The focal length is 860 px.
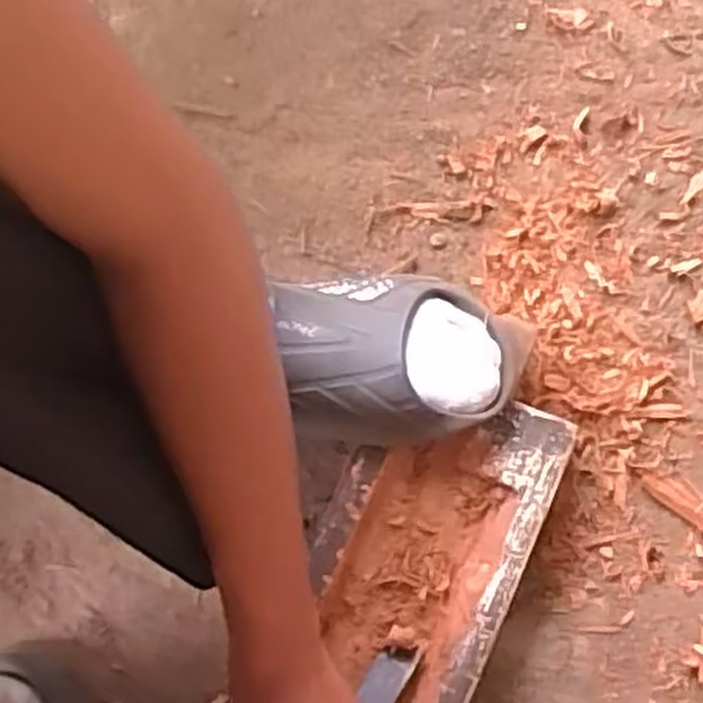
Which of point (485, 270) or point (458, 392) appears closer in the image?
point (458, 392)

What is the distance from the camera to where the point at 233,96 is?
2.364 ft

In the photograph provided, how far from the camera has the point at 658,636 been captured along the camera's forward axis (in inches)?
22.74

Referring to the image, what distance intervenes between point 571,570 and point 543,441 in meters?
0.106

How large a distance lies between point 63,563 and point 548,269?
416 millimetres

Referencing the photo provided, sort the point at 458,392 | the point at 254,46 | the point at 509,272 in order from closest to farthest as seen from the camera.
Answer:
the point at 458,392, the point at 509,272, the point at 254,46

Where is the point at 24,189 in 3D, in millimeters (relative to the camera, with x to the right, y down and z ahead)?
(-99, -51, 296)

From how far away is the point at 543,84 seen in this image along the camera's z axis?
0.697 meters

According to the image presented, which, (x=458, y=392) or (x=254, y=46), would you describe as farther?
(x=254, y=46)

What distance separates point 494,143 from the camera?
2.267 ft

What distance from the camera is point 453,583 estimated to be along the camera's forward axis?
1.894 ft

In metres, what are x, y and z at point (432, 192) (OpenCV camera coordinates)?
(0.068, -0.126, 0.686)

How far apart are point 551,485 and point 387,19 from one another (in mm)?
409

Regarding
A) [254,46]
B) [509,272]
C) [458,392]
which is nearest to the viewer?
[458,392]

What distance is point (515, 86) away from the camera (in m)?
0.700

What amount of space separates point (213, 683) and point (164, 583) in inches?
3.11

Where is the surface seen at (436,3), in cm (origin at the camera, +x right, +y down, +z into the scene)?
(7.4, -28.9, 71.9)

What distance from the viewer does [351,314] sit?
0.575 meters

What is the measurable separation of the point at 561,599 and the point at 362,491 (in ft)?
0.542

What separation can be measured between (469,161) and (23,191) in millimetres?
452

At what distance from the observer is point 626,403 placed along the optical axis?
0.622 meters

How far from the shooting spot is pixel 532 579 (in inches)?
23.86
